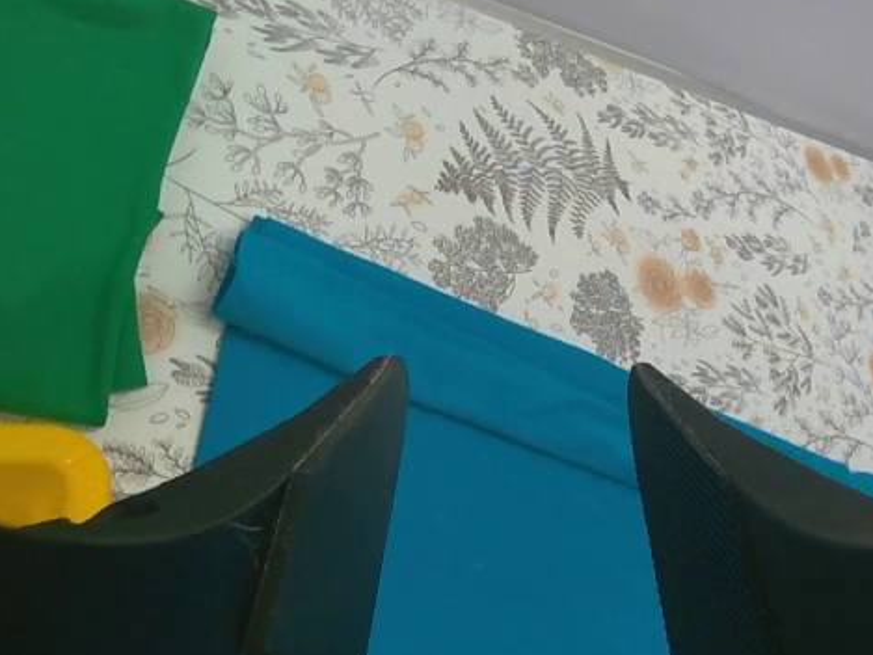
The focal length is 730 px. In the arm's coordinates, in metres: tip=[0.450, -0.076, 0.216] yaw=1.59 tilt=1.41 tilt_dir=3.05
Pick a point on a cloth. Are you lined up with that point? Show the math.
Cloth: at (67, 58)
Spot straight below the gripper: (235, 521)
Gap right in the image ≈ -0.108 m
Gap up in the image ≈ 0.168 m
Image right, in the arm's axes = (cos(yaw), sin(yaw)) = (cos(1.59), sin(1.59)) = (-0.019, 1.000)
Image up, in the arm's axes = (-sin(yaw), cos(yaw)) = (-1.000, -0.019)
Move = gap right × image right + gap up × image up = -0.108 × (-0.019, 1.000) + 0.168 × (-1.000, -0.019) = (-0.166, -0.111) m
Target = tip + move = (0.450, -0.076) + (-0.166, -0.111) = (0.284, -0.187) m
Distance to move = √((-0.166)² + (-0.111)²) = 0.200 m
Lined up (within 0.02 m)? 0.200 ≥ 0.02, so no
